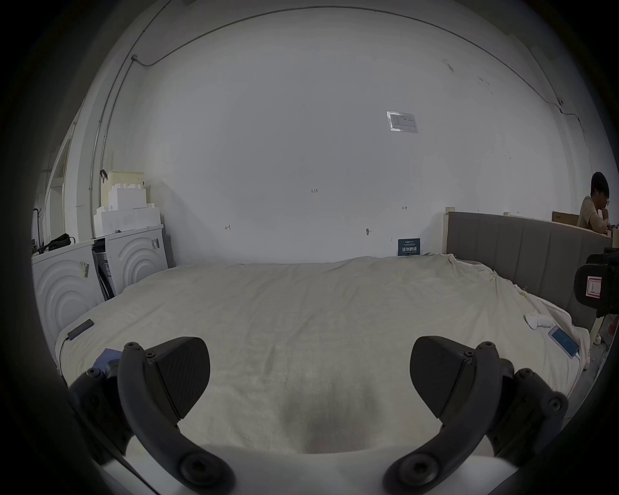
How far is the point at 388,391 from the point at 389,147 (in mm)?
1303

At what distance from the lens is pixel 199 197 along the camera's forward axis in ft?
3.970

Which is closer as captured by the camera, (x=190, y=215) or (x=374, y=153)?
(x=374, y=153)

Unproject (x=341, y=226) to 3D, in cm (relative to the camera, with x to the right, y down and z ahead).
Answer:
(20.3, -14.6, 118.0)

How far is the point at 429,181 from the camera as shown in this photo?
1.067 metres

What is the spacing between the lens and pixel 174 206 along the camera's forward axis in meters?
1.238

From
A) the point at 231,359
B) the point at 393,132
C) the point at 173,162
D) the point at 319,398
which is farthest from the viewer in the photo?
the point at 173,162

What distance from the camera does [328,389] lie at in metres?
0.285

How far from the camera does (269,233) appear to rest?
4.017ft

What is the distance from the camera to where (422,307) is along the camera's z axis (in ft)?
1.673

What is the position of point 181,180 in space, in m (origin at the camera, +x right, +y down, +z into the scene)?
(-1.047, -0.552, 1.191)

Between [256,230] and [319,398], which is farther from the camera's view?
[256,230]

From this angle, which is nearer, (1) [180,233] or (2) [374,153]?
(2) [374,153]

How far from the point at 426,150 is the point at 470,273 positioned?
90.2 cm

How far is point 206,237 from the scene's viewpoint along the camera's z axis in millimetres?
1266

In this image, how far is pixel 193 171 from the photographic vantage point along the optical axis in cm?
117.1

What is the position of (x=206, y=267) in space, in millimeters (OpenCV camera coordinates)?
(-708, 129, 1118)

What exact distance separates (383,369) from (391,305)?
278 mm

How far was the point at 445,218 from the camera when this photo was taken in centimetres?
105.0

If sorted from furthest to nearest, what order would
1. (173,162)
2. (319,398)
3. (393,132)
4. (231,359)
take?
(173,162) > (393,132) > (231,359) > (319,398)

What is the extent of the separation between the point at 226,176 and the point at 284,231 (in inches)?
23.44

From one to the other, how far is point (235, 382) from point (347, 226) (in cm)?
106.1

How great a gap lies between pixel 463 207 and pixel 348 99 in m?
1.180
